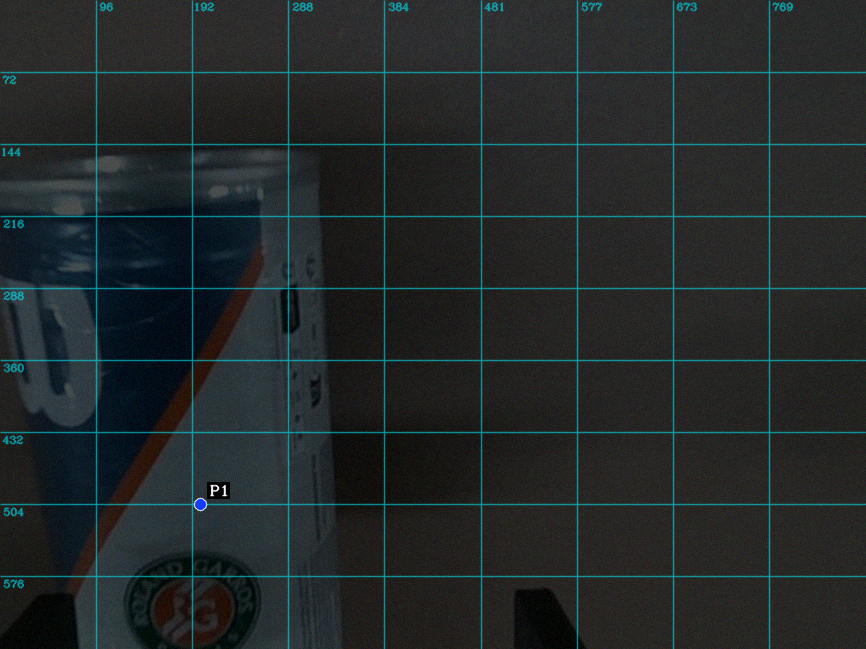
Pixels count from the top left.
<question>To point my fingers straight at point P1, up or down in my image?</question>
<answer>up</answer>
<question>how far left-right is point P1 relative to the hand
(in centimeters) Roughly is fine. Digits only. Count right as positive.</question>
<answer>-2</answer>
